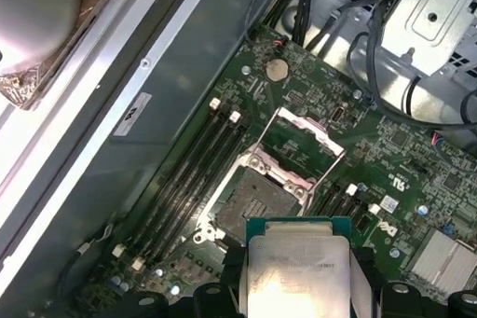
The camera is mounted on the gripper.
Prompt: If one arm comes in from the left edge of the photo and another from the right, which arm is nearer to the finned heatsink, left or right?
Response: right

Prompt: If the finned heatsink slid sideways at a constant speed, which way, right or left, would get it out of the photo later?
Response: left

